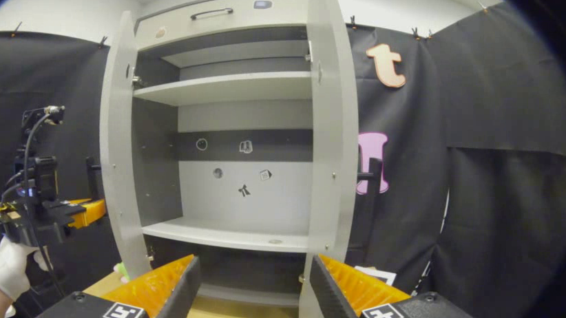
### Give the depth of the spot at pixel (259,151) relative to the camera. Answer in centimetres. Digits only.
80.8

### Work out which of the spot at pixel (149,172) and the spot at pixel (98,274) is closer to the camera.
spot at pixel (149,172)

### From this vantage point, how far off is the spot at pixel (96,97)? Answer in centimetres. Digits only.
85.5

### So is the spot at pixel (94,102) further from the camera than 180cm, would you say? (Y/N)
N

### What is the depth value of the spot at pixel (219,102)? Answer in centimetres. Digits only.
77.2

### Give me the depth of the spot at pixel (195,191). Answer in centimetres. Digits only.
82.8

### need distance the spot at pixel (149,172) to the spot at pixel (96,97)
Answer in centimetres. Digits only.
79.5

